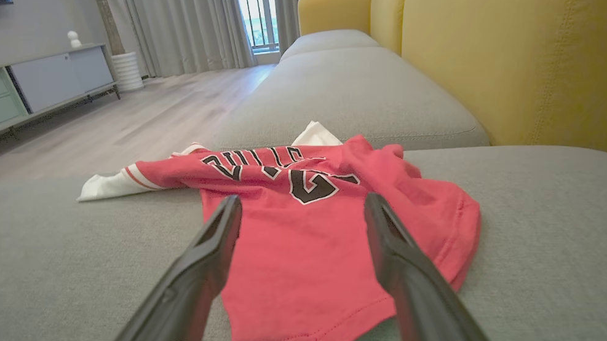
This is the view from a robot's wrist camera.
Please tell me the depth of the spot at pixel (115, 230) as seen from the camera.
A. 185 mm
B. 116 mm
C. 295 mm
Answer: C. 295 mm
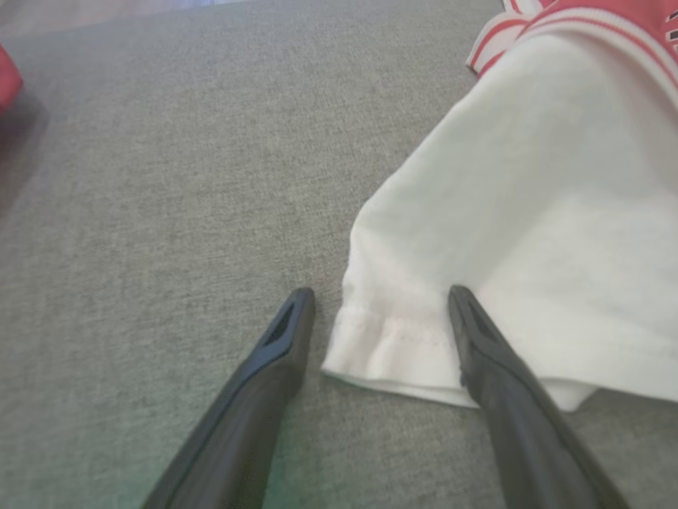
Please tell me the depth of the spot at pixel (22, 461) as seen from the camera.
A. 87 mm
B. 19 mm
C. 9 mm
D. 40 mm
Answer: A. 87 mm
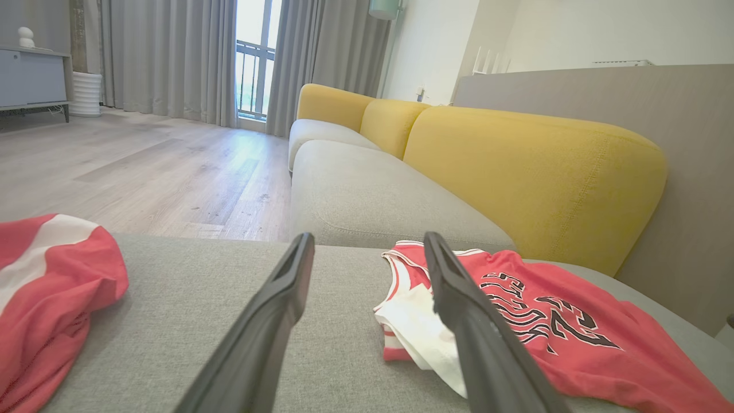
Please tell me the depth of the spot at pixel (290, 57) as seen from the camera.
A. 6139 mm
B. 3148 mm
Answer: B. 3148 mm
